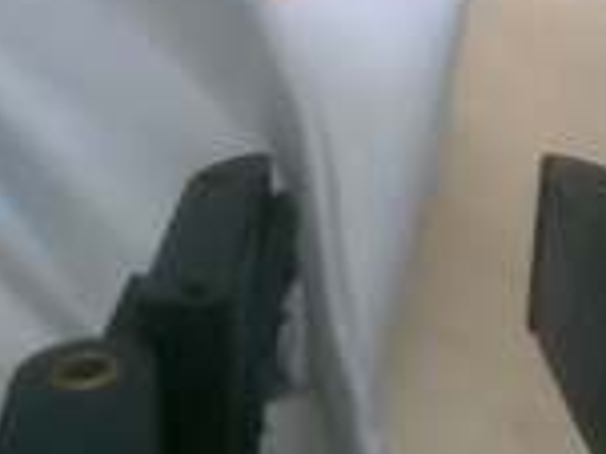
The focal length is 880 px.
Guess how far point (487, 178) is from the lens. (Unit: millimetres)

About 211 millimetres.

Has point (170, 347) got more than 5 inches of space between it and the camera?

no

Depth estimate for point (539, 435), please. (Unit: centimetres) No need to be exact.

18 centimetres or so.

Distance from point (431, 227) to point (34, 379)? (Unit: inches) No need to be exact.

Roughly 6 inches in a straight line.

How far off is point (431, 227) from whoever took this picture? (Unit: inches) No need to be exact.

It's about 8 inches away.

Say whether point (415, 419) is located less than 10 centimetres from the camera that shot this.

no

